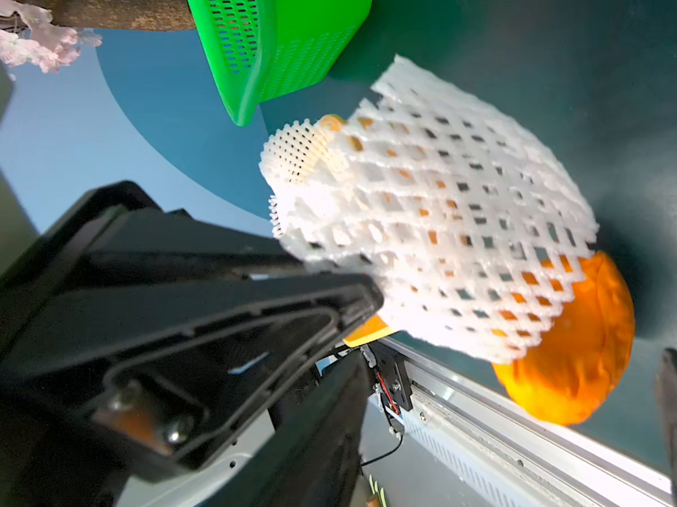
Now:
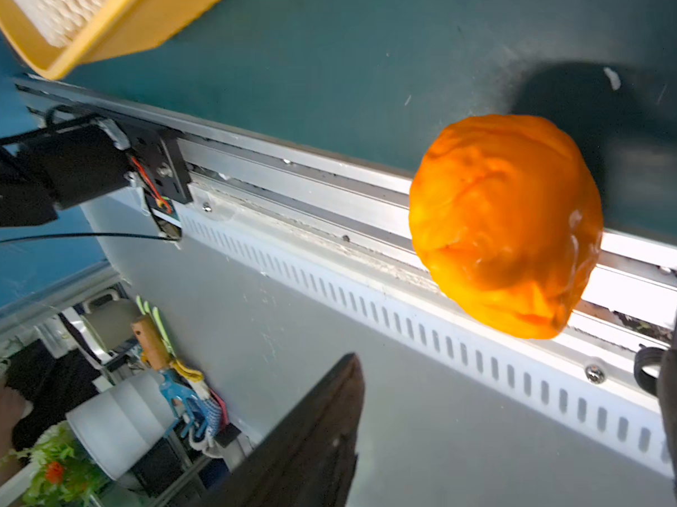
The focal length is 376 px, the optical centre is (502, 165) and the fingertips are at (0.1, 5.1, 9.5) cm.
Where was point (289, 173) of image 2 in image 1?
[479, 403]
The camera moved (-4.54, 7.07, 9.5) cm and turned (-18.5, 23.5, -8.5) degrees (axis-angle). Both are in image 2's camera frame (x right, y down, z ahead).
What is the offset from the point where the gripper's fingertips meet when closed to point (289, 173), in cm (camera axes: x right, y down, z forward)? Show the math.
Match in image 1: (479, 403)
Lens distortion: small, but non-square pixels can throw off triangulation
Depth ≈ 26.5 cm
Right of the camera = (x − centre x) × depth ÷ focal length = (289 − 502) × 26.5 ÷ 376 = -15.0 cm
Down from the camera = (y − centre y) × depth ÷ focal length = (173 − 165) × 26.5 ÷ 376 = 0.6 cm
Offset = (right, down, depth) − fingertips = (-15.0, 0.6, 26.5) − (0.1, 5.1, 9.5) = (-15.1, -4.5, 17.0) cm
Between the fingers? no
